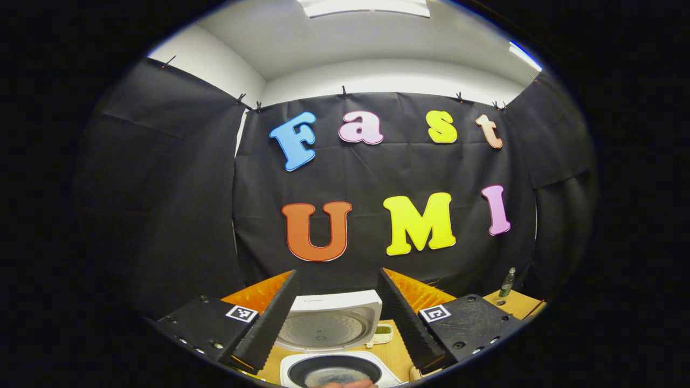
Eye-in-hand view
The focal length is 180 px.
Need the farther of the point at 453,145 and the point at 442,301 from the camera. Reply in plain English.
Of the two, the point at 453,145 and the point at 442,301, the farther is the point at 453,145.
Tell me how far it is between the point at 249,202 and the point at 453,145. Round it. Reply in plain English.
The Euclidean distance from the point at 249,202 to the point at 453,145 measures 41 inches.
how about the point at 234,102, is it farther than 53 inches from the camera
No.
